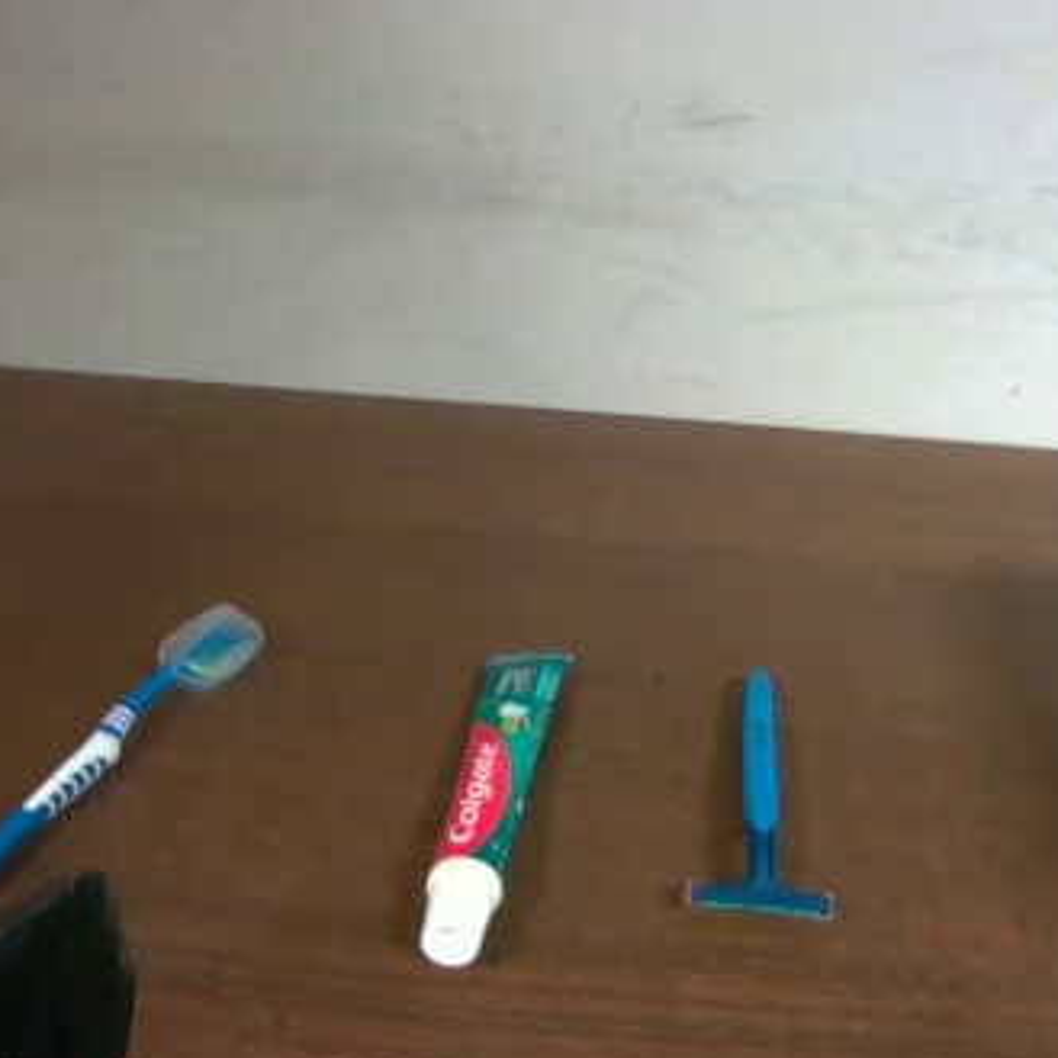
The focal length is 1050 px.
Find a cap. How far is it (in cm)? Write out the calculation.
Pixel: (464, 889)
Edge pixels: (454, 967), (468, 859)
Size in pixels = sqrt((468 - 454)^2 + (967 - 859)^2) = 109 px
Real size ≈ 2.8 cm
Depth = focal length * real size / size in pixels = 1050 * 2.8 / 109 = 27.0 cm
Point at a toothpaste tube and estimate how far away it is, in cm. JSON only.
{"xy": [522, 676], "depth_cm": 38.0}
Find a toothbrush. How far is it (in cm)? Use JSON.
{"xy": [213, 644], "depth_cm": 39.1}
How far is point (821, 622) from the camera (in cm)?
44.6
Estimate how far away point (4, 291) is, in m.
0.63
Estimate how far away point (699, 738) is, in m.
0.38
